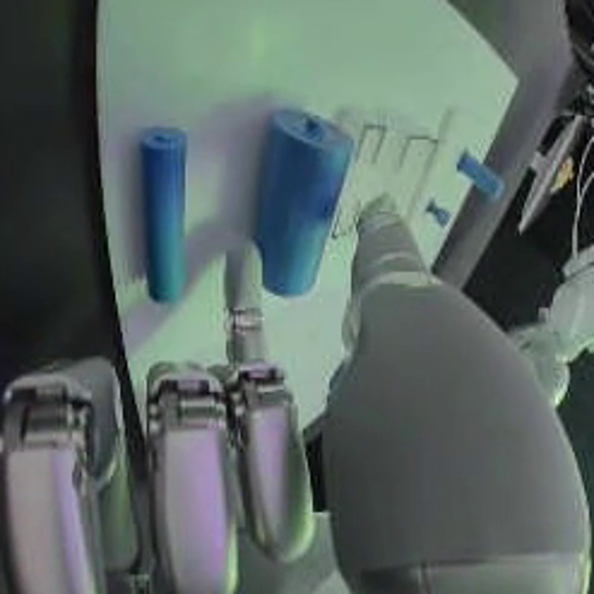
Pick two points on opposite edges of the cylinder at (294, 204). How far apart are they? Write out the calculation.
Physical span ≈ 3.0 cm
Edge pixels: (260, 197), (333, 212)
Span in the image = √((333 − 260)² + (212 − 197)²) = 75 px
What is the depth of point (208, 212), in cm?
12.3
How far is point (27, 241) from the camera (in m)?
0.08
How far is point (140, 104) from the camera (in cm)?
8.0
